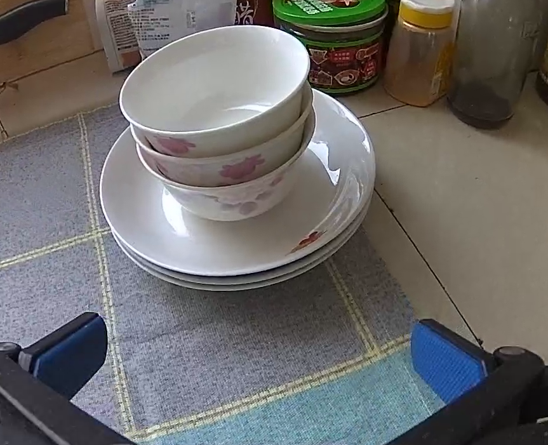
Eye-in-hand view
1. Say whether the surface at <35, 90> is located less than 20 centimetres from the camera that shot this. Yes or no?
no
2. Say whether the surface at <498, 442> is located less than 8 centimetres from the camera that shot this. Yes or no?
yes
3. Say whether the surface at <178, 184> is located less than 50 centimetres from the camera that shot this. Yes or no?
yes
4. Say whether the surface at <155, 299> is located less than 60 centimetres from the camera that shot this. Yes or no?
yes
